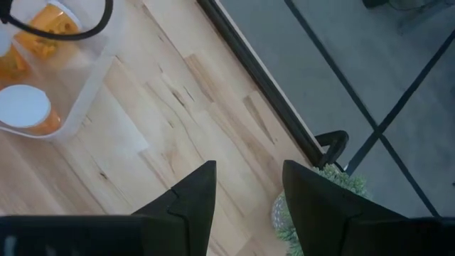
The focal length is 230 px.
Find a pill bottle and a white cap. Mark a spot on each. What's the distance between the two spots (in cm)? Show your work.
Pill bottle: pixel (54, 20), depth ≈ 29.0 cm
White cap: pixel (24, 100), depth ≈ 23.6 cm
Gap in the image plane ≈ 10.8 cm
Depth gap = 29.0 - 23.6 = 5.4 cm
Total distance = √(gap in the image plane² + depth gap²) = √(10.8² + 5.4²) = 12.1 cm
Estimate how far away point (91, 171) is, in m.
0.307
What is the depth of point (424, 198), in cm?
191.7
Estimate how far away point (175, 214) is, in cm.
5.8
